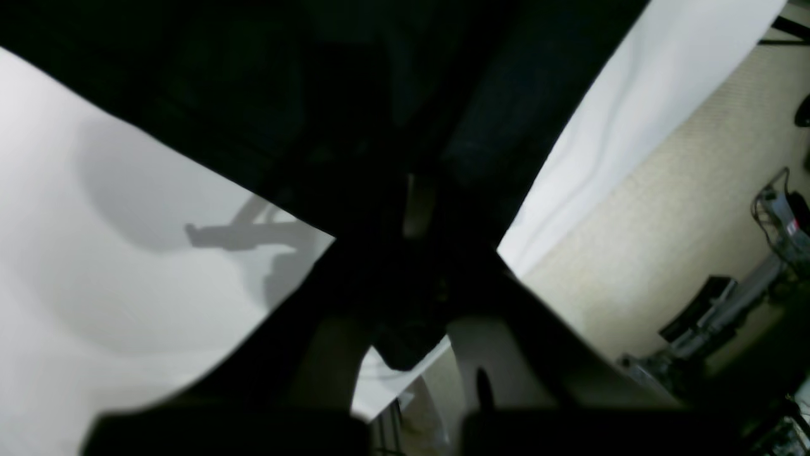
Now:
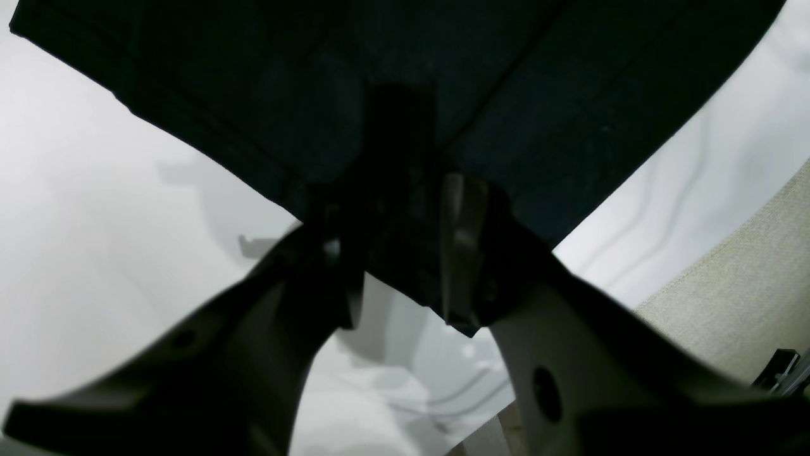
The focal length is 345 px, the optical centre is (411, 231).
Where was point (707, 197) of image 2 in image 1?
[641, 93]
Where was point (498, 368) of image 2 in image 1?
hidden
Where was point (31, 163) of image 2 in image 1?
out of view
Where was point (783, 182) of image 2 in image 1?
[715, 74]
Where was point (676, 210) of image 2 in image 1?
[610, 110]
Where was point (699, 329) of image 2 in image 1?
[635, 261]
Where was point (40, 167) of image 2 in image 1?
out of view
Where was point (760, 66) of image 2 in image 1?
out of view
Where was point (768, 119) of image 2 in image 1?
out of view
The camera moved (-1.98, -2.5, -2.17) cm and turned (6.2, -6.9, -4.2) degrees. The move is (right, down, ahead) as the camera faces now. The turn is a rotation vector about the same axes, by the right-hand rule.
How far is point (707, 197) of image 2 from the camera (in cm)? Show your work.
Same point in image 1: (641, 93)
Lens distortion: small
Without the rotation = (641, 93) rotated by (-6.2, 6.9, 4.2) degrees = (706, 143)
Shift in y = 143 − 197 = -54 px
Pixels from centre = 143 − 231 = -88 px
Depth = (focal length × move down − pixels from centre × move ahead) / shift = (345 × (-2.5) − (-88) × (-2.17)) / (-54) = (-862.5 − 190.96) / (-54) = -1053.46 / (-54) = 19.5 cm
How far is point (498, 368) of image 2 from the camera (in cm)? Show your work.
Same point in image 1: hidden, so can't triangulate
Depth ≈ 24.2 cm
